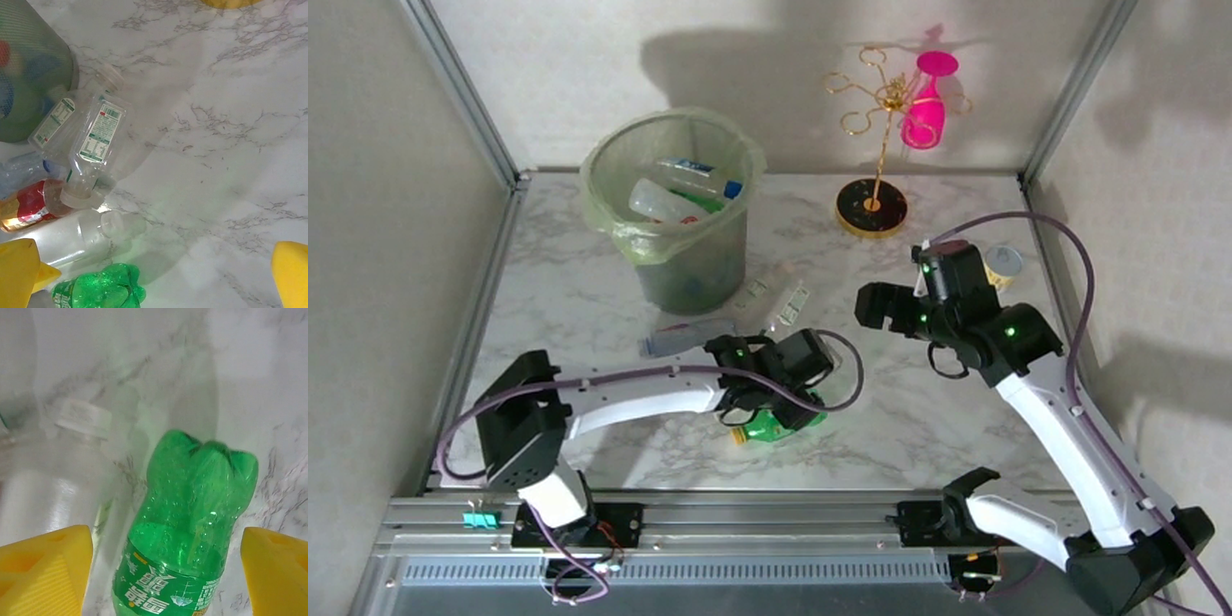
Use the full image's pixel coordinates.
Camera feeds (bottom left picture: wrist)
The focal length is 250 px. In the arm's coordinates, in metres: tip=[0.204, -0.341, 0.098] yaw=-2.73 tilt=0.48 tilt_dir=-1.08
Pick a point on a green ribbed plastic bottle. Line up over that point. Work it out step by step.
Green ribbed plastic bottle: pixel (192, 513)
Spot straight below the gripper: (169, 514)
Offset right in the image ≈ 0.012 m
Offset up in the image ≈ 0.001 m
Image right, in the arm's axes = (cos(yaw), sin(yaw)) = (cos(-2.73), sin(-2.73)) = (-0.916, -0.400)
Image up, in the arm's axes = (-sin(yaw), cos(yaw)) = (0.400, -0.916)
Move = offset right · image right + offset up · image up = 0.012 · (-0.916, -0.400) + 0.001 · (0.400, -0.916) = (-0.011, -0.006) m
New position = tip + move = (0.204, -0.341) + (-0.011, -0.006) = (0.193, -0.347) m
Distance to move = √((-0.011)² + (-0.006)²) = 0.013 m
Already lined up (within 0.02 m)? 0.013 < 0.02, so yes
